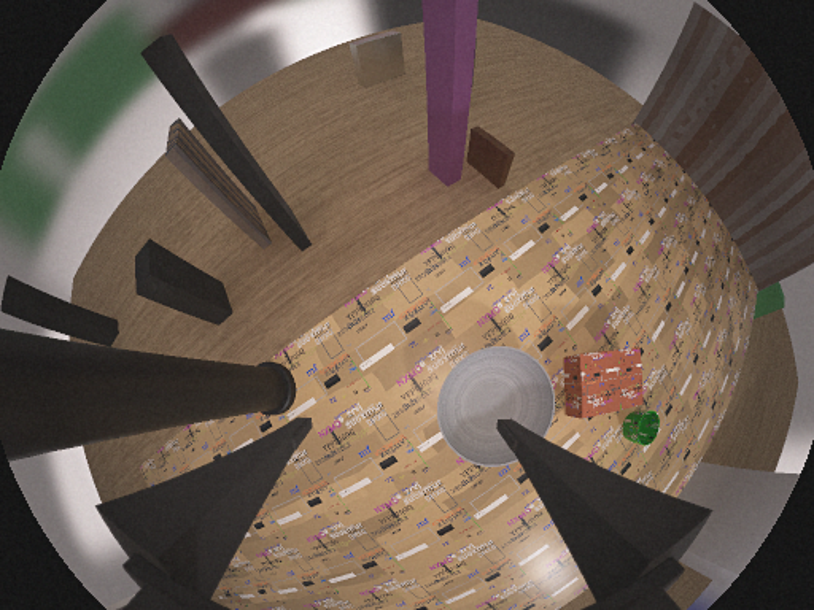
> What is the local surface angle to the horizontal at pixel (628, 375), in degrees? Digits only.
0
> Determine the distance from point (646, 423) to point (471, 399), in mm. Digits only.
349
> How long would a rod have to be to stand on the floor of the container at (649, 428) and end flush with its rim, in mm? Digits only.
45
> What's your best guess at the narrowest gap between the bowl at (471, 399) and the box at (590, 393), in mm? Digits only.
43
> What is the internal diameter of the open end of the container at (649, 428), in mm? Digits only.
58
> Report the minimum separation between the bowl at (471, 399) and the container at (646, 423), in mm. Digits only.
177
